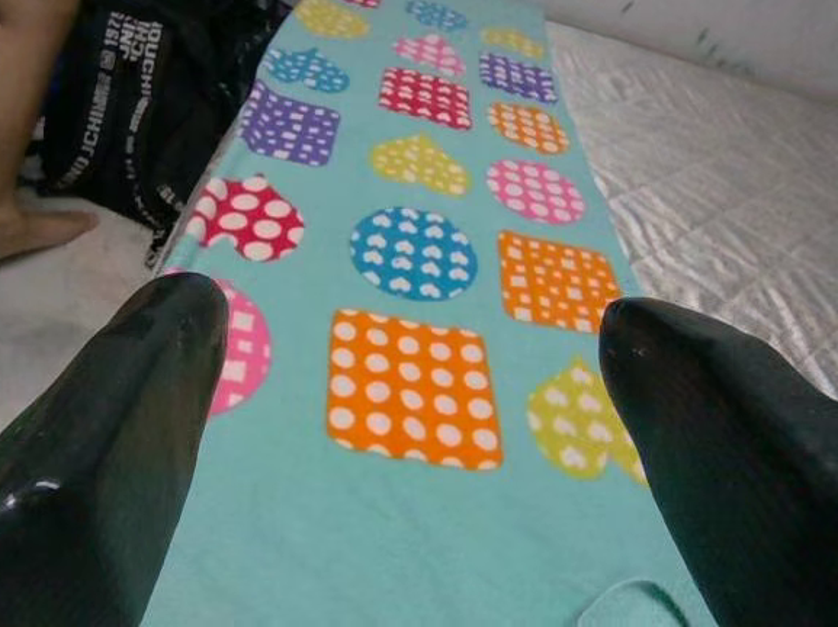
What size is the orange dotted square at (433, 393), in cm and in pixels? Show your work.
True size ≈ 13.4 cm
Endpoints: (329, 378), (494, 402)
Size in pixels = √((494 − 329)² + (402 − 378)²) = 167 px
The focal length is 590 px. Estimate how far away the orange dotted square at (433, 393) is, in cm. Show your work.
Depth = focal length × true size / size in pixels = 590 × 13.4 / 167 = 47.3 cm
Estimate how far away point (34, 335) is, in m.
0.89
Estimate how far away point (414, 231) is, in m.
0.62
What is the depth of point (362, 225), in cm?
60.6
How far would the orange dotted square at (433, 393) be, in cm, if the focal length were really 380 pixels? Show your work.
Depth = focal length × true size / size in pixels = 380 × 13.4 / 167 = 30.5 cm
